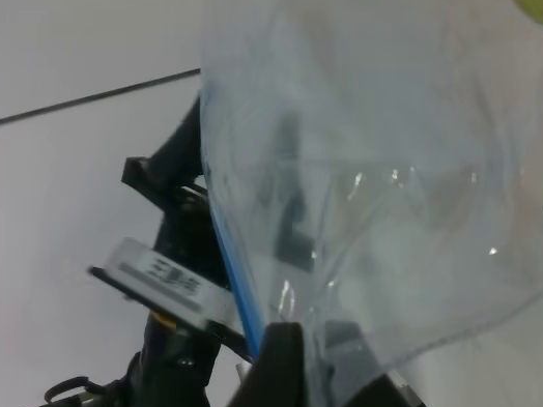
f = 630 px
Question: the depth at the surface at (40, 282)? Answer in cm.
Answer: 59 centimeters

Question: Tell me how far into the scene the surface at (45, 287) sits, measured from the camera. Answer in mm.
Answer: 595 millimeters

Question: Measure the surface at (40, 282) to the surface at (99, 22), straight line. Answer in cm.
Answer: 24 centimeters

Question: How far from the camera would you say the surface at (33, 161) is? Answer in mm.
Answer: 541 millimeters

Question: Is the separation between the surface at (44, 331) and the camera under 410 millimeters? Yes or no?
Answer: No

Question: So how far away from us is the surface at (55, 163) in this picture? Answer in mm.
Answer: 544 millimeters

